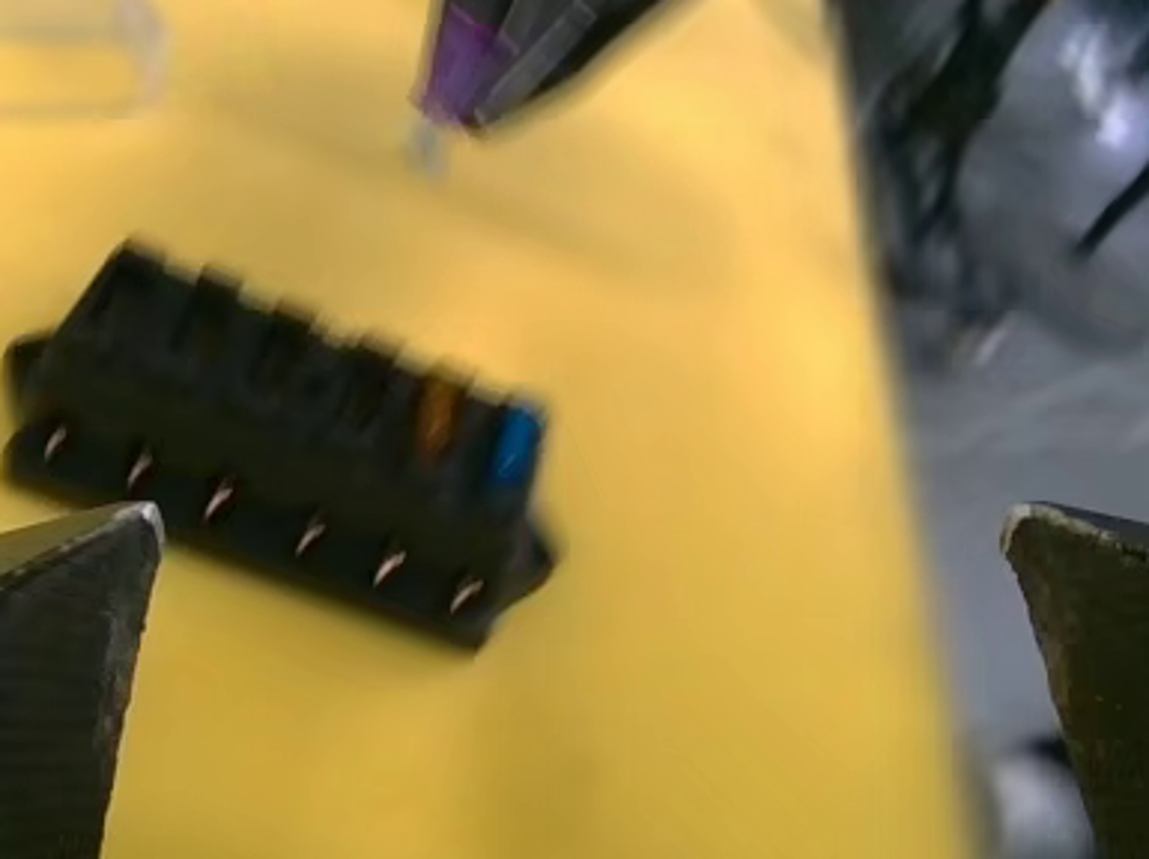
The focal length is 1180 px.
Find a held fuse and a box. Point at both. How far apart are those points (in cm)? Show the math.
Held fuse: pixel (461, 70), depth ≈ 14.1 cm
Box: pixel (279, 445), depth ≈ 20.0 cm
Offset in the image plane ≈ 5.5 cm
Depth offset = 20.0 − 14.1 = 5.9 cm
Distance = √(offset in the image plane² + depth offset²) = √(5.5² + 5.9²) = 8.1 cm
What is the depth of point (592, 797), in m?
0.20
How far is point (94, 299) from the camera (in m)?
0.20
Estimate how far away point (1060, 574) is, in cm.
9.3
